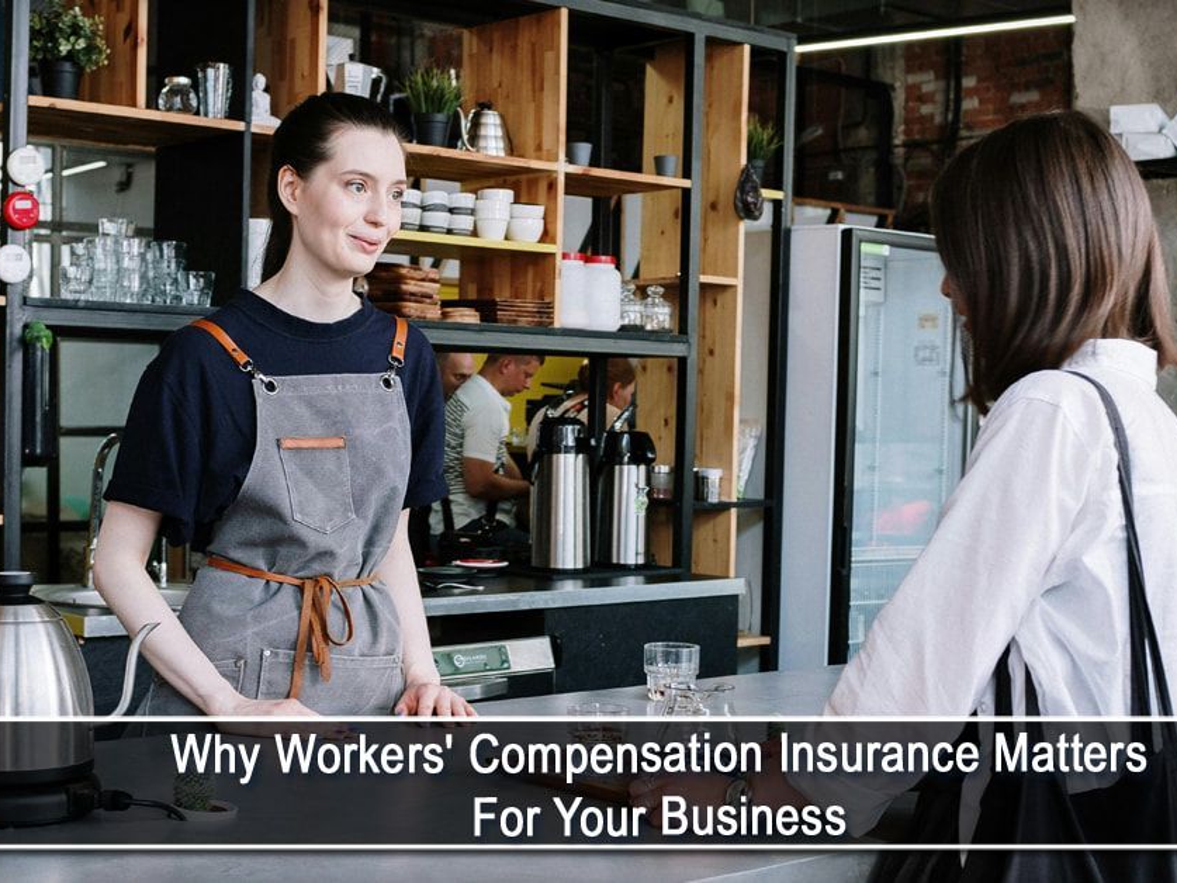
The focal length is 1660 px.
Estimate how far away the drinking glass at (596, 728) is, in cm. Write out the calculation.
Opposite edges: (568, 712), (625, 712)
Actual size ≈ 6.5 cm
Size in pixels = 625 - 568 = 57 px
Depth = focal length × actual size / size in pixels = 1660 × 6.5 / 57 = 189.3 cm
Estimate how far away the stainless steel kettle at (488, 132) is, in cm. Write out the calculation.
Opposite edges: (485, 101), (485, 155)
Actual size ≈ 15.3 cm
Size in pixels = 155 - 101 = 54 px
Depth = focal length × actual size / size in pixels = 1660 × 15.3 / 54 = 470.3 cm
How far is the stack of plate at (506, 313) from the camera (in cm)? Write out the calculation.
Opposite edges: (444, 306), (554, 312)
Actual size ≈ 31.1 cm
Size in pixels = √((554 - 444)² + (312 - 306)²) = 110 px
Depth = focal length × actual size / size in pixels = 1660 × 31.1 / 110 = 469.3 cm
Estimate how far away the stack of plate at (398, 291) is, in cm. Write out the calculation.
Opposite edges: (366, 291), (440, 291)
Actual size ≈ 19.9 cm
Size in pixels = 440 - 366 = 74 px
Depth = focal length × actual size / size in pixels = 1660 × 19.9 / 74 = 446.4 cm
